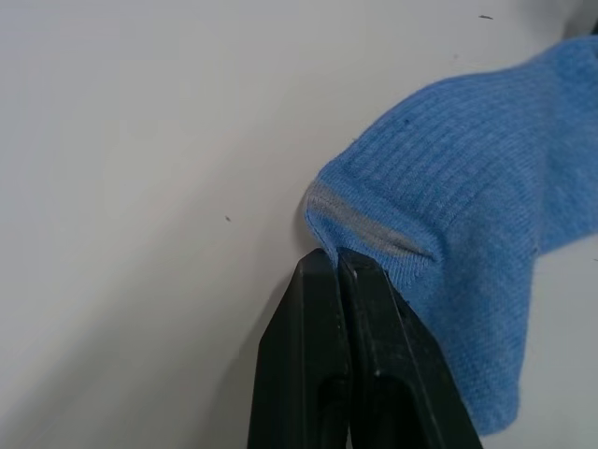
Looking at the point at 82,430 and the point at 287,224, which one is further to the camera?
the point at 287,224

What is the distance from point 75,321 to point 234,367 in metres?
0.041

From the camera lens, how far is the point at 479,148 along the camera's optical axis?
0.105m

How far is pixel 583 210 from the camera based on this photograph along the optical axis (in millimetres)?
110

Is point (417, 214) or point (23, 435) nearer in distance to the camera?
point (23, 435)

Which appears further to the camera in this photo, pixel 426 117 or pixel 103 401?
pixel 426 117

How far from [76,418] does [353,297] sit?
0.067m

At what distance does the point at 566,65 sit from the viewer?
0.450ft

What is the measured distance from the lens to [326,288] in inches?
2.90

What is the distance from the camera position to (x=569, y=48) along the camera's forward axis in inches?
5.51

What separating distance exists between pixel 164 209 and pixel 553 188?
0.117 m

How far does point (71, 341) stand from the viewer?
88 millimetres

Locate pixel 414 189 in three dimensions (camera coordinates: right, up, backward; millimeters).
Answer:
(33, 9, -104)

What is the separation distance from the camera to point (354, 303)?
2.73 inches

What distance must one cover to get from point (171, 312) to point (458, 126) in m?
0.095

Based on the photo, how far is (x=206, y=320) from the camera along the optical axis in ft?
0.306

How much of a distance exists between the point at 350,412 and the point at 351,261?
0.032m

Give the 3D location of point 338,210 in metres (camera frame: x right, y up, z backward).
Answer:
(0.012, 0.003, -0.105)

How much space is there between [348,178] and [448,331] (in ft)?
0.159

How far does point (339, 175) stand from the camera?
10.8cm

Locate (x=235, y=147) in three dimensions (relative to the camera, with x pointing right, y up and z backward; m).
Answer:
(-0.020, 0.024, -0.120)
